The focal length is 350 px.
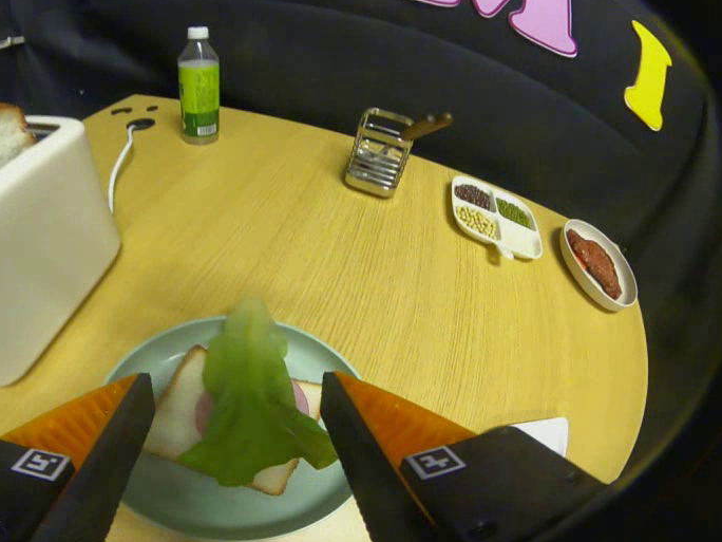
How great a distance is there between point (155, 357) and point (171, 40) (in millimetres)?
705

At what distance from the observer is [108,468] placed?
6.6 cm

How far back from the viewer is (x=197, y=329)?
0.251 m

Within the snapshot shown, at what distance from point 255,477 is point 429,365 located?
0.645 ft

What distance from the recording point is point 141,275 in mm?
302

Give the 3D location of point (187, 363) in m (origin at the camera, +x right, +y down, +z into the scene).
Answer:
(-0.125, 0.084, 0.229)

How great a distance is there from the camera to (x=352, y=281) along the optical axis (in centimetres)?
37.0

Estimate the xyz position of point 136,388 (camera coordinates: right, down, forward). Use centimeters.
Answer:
(-8.5, 5.7, 11.1)

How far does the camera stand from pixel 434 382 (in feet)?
1.034

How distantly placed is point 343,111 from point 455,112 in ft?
0.715

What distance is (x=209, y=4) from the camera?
419 millimetres

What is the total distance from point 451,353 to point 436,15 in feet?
1.913

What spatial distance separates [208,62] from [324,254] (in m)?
0.357

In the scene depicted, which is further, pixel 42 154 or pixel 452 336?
pixel 452 336

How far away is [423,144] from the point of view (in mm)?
637

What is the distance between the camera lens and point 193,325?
0.817 feet

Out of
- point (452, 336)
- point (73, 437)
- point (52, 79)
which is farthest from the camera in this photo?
point (52, 79)

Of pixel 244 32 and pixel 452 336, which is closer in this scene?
pixel 452 336

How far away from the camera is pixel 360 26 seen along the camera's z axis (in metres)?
0.464

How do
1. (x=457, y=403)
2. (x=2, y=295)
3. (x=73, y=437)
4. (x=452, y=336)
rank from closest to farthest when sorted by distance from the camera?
(x=73, y=437), (x=2, y=295), (x=457, y=403), (x=452, y=336)

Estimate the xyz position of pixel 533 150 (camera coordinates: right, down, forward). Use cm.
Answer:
(37.5, -25.6, 60.5)

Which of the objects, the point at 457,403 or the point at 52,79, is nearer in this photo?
the point at 457,403

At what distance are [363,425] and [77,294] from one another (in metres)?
0.286
